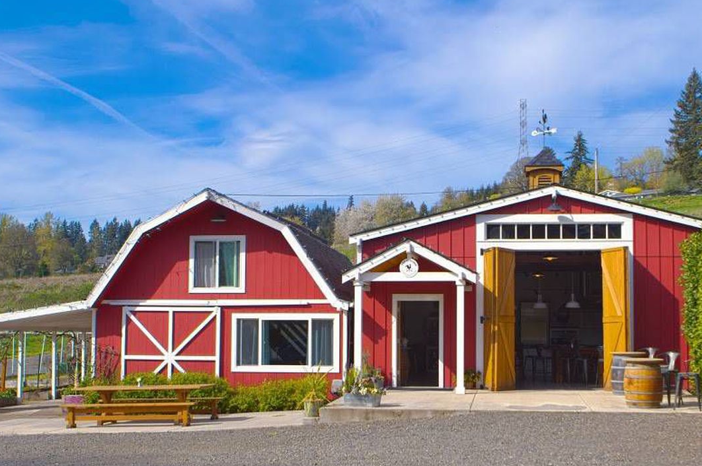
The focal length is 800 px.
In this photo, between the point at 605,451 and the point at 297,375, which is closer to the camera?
the point at 605,451

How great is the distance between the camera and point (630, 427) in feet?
34.1

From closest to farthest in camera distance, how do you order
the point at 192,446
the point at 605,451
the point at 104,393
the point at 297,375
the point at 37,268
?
1. the point at 605,451
2. the point at 192,446
3. the point at 104,393
4. the point at 297,375
5. the point at 37,268

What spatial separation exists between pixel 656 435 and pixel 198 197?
10865 millimetres

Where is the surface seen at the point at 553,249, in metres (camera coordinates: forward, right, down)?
(16.18, 4.16, 0.35)

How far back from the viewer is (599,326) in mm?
21767

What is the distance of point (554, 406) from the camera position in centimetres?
1267

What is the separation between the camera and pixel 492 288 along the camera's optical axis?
1565cm

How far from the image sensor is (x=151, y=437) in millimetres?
12113

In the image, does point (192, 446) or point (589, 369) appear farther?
point (589, 369)

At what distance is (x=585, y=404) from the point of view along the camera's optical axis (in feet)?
42.1

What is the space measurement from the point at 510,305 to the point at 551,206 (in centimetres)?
218

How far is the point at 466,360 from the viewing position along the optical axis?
1604 cm

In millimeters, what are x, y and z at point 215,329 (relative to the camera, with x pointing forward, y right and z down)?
(17614, -2972, 2112)

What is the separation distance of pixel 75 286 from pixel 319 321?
45.8 metres

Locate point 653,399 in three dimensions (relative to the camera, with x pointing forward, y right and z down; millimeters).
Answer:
(12263, 4755, 2626)

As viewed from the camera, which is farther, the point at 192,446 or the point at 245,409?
the point at 245,409

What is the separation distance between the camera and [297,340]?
1728 centimetres

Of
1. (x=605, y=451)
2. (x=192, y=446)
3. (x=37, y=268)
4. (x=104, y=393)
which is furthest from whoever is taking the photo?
(x=37, y=268)

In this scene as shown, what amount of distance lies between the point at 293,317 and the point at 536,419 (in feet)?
23.4

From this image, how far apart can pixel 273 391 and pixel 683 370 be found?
817cm

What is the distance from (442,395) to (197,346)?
5.86 meters

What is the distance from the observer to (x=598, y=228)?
1606cm
